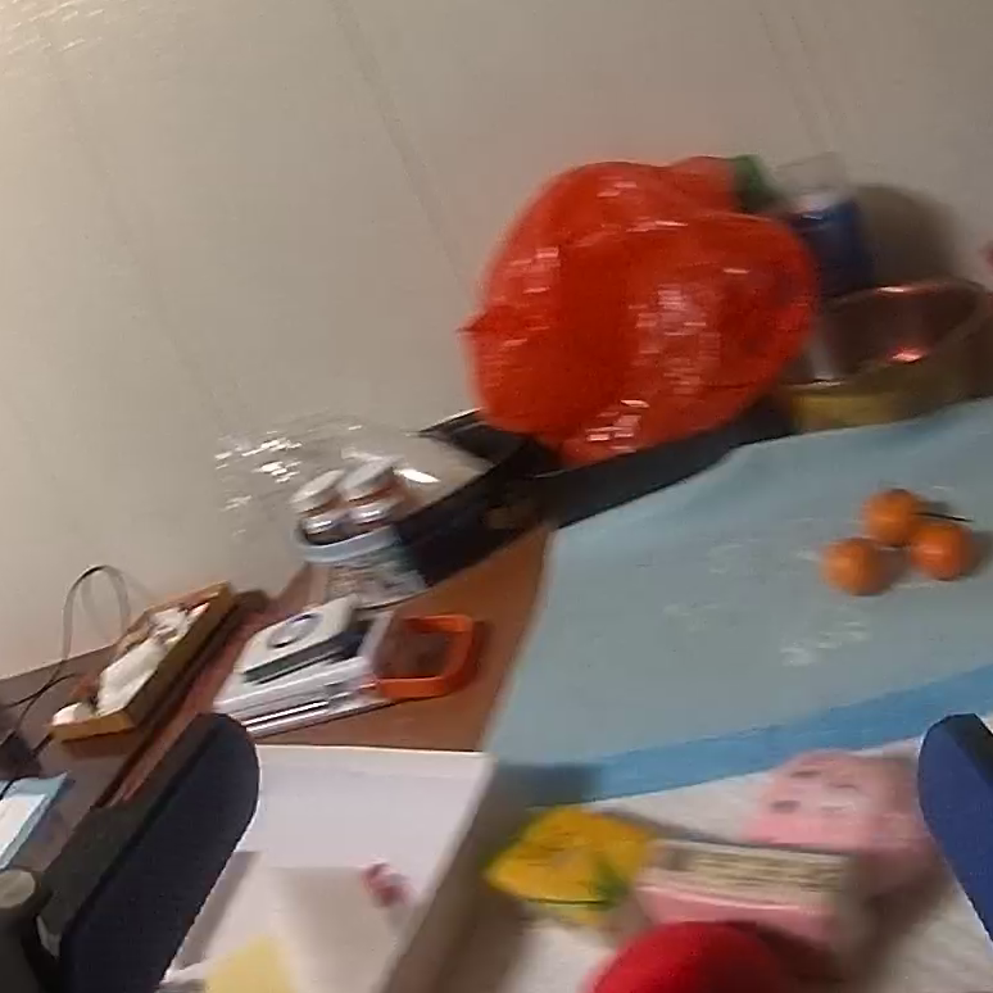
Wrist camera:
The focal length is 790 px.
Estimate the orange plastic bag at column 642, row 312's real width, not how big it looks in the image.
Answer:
26.4cm
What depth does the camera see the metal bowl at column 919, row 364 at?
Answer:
49.9cm
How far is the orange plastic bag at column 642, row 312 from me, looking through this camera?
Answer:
57.4cm
